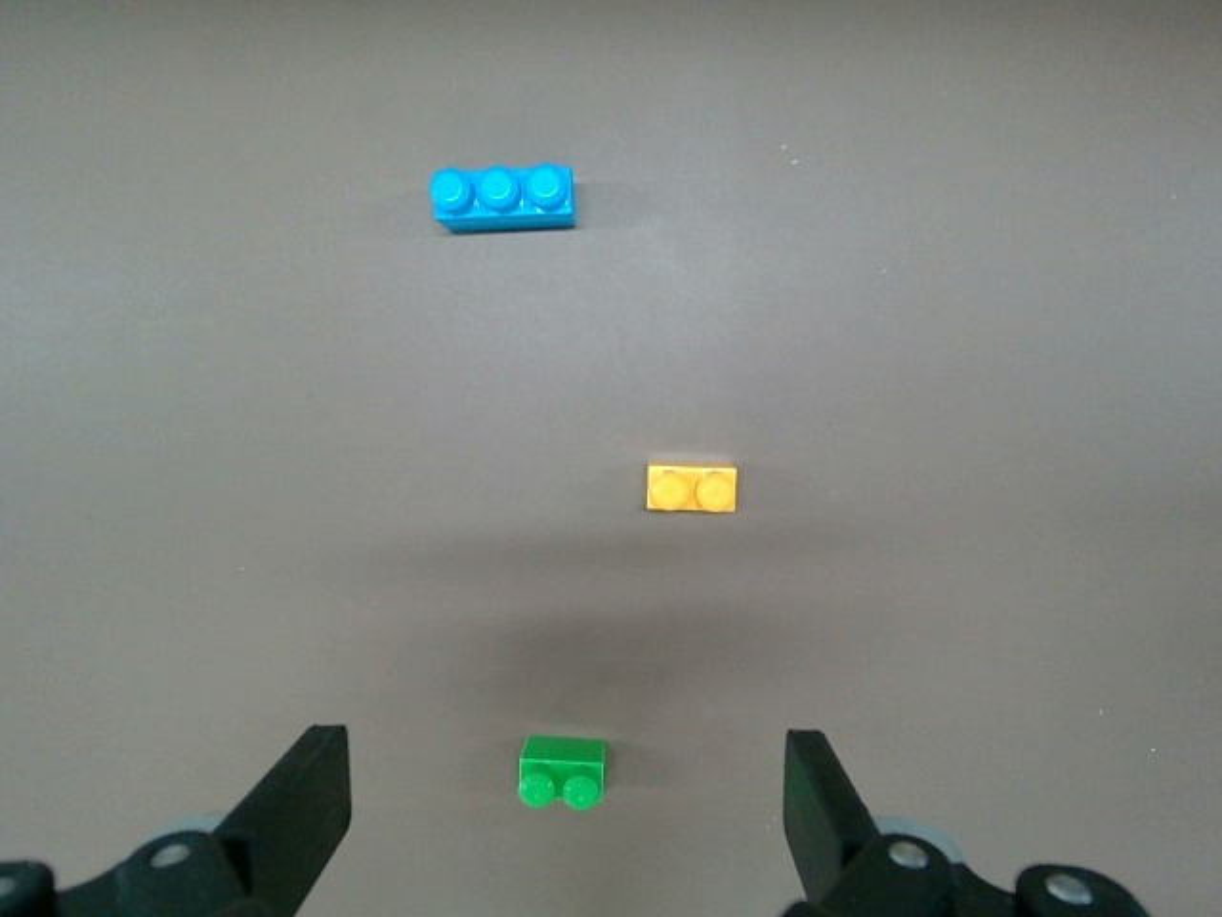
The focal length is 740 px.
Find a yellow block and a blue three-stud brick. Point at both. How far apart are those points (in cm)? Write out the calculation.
Yellow block: pixel (676, 488), depth ≈ 51.6 cm
Blue three-stud brick: pixel (499, 199), depth ≈ 49.0 cm
Offset in the image plane ≈ 22.6 cm
Depth offset = 51.6 - 49.0 = 2.6 cm
Straight-line distance = sqrt(offset in the image plane^2 + depth offset^2) = sqrt(22.6^2 + 2.6^2) = 22.7 cm
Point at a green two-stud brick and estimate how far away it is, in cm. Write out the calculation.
Location: (558, 768)
Edge pixels: (519, 770), (605, 775)
Size in pixels = sqrt((605 - 519)^2 + (775 - 770)^2) = 86 px
Real size ≈ 6.3 cm
Distance = focal length * real size / size in pixels = 740 * 6.3 / 86 = 54.2 cm
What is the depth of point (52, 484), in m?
0.560
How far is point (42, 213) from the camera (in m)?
0.537
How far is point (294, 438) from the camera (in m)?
0.555
